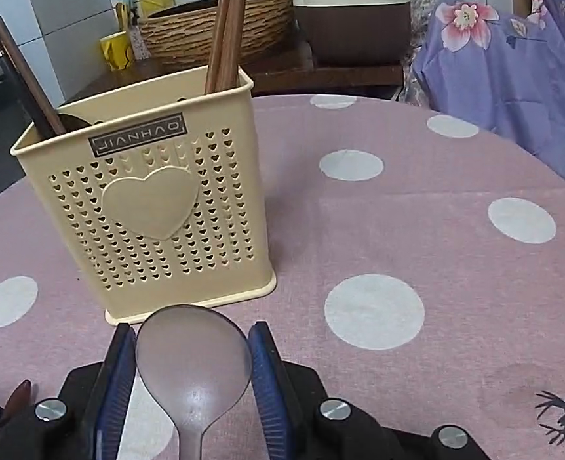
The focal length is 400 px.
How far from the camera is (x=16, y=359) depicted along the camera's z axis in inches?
9.96

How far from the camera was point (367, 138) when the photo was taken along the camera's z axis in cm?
47.8

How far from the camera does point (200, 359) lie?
4.41 inches

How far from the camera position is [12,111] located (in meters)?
0.86

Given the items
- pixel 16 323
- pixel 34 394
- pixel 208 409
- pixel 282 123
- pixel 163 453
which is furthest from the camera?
pixel 282 123

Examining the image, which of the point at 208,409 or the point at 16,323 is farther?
the point at 16,323

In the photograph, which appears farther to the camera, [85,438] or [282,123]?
[282,123]

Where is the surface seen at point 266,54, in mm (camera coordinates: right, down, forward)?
(-22, -386, 837)

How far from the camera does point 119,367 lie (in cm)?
9.0

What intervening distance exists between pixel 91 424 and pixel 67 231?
186 mm

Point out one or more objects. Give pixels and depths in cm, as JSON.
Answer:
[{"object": "translucent grey plastic spoon", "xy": [193, 386], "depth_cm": 10.9}, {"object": "cream holder", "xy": [149, 202], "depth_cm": 22.5}]

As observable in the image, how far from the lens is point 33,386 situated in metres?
0.23

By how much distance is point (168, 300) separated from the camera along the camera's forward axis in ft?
0.92

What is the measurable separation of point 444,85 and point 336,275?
1.841 ft

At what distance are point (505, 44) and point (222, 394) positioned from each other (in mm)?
802

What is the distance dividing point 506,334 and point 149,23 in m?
0.85

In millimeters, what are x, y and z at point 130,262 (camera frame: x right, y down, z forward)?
(-100, 22, 253)

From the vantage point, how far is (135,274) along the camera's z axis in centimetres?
26.0
